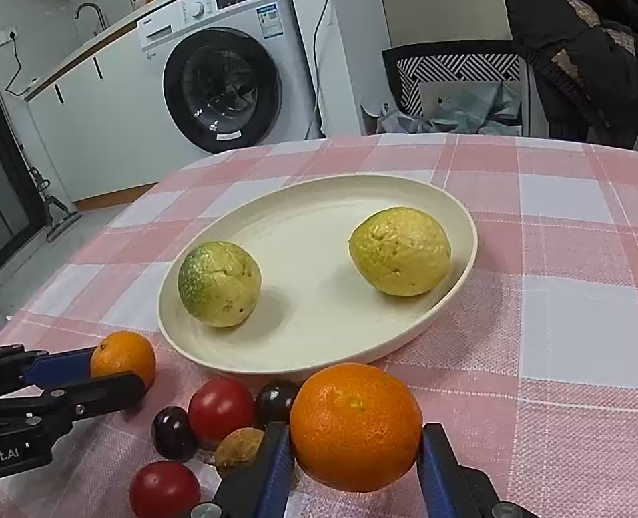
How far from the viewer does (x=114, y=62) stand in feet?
4.84

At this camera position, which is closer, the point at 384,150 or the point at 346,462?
the point at 346,462

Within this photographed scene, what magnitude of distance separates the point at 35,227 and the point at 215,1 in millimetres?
1743

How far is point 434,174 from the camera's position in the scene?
34.9cm

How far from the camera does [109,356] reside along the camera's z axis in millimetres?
193

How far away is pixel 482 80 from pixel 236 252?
1.57 metres

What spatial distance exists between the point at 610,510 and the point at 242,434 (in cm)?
14.6

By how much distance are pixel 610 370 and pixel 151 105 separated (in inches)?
70.11

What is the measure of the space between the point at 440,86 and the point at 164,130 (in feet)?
3.74

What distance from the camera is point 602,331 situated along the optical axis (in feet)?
0.55

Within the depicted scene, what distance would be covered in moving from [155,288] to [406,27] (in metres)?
1.59

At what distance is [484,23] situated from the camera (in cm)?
132.3

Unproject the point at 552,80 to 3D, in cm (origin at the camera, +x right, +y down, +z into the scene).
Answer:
(45.0, -38.5, 67.4)

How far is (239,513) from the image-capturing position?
69mm

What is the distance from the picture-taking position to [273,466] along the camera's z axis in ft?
0.28

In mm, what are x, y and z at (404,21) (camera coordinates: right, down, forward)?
(315, -996, 1455)

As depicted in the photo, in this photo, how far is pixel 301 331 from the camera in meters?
0.22

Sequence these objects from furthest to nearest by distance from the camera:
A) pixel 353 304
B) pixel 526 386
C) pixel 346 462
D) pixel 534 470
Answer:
1. pixel 353 304
2. pixel 526 386
3. pixel 534 470
4. pixel 346 462

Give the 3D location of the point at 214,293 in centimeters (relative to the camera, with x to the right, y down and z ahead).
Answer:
(-5.5, 1.7, 21.0)

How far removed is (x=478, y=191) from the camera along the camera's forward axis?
307 mm

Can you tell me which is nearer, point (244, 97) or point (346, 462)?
point (346, 462)

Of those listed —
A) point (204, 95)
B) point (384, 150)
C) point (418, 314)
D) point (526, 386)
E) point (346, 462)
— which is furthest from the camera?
point (204, 95)

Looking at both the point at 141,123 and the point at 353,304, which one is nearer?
the point at 353,304
